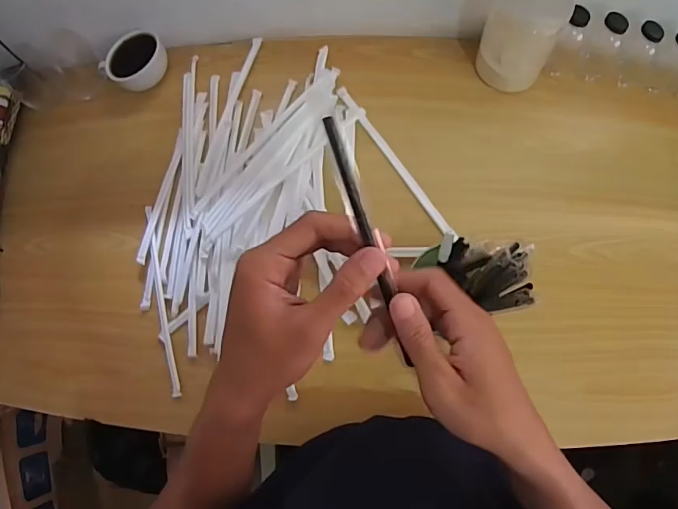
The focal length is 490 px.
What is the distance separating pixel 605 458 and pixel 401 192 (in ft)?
3.455

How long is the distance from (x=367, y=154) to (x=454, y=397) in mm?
385

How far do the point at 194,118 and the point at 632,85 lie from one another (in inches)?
24.96

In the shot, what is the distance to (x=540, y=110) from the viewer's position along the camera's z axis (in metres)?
0.602

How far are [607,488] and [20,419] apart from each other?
1459mm

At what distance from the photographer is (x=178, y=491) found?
327 mm

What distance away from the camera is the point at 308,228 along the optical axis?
290mm

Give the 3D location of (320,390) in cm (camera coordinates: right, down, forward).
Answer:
(-2.2, 15.3, 53.5)

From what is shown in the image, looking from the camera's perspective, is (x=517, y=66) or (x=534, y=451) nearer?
(x=534, y=451)

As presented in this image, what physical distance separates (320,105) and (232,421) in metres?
0.422

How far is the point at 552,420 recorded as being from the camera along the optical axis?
51.3 centimetres

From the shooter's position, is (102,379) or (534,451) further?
(102,379)

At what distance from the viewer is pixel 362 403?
1.637ft

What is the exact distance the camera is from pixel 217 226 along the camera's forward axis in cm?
58.6

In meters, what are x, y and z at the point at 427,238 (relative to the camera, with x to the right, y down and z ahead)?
(0.106, -0.019, 0.578)

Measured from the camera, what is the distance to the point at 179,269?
0.596 meters

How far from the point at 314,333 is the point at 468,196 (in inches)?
14.40

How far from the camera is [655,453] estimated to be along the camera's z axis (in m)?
1.112

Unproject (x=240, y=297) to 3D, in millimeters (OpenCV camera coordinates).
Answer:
(-60, 25, 290)

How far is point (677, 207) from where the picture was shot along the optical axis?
0.549 metres
